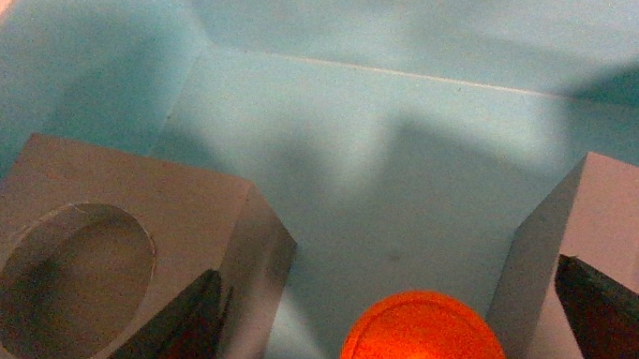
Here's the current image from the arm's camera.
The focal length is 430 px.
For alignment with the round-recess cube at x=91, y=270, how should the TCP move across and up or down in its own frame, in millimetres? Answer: 88 millimeters to the left, then 26 millimeters down
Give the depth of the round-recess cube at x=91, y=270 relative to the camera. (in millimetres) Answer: 138 millimeters
